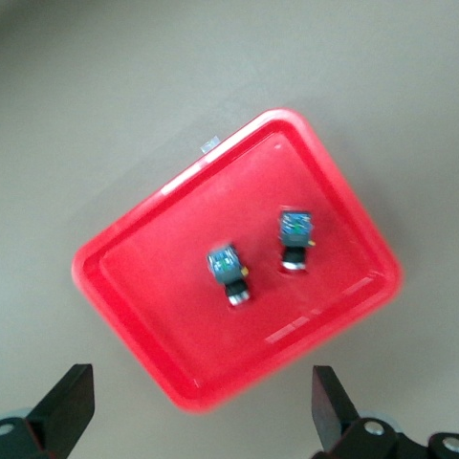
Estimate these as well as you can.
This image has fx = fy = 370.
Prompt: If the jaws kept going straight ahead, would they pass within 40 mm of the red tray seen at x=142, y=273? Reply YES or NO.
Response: NO

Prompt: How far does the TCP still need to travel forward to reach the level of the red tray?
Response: 301 mm forward.

